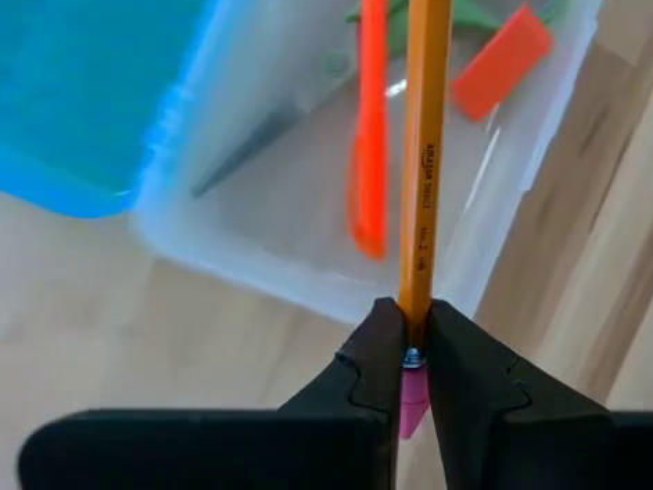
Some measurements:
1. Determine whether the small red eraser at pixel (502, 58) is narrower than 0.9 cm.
No.
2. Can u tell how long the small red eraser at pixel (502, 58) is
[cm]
4.8 cm.
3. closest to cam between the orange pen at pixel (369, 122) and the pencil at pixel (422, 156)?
The pencil.
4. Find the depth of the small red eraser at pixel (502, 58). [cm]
19.1 cm.
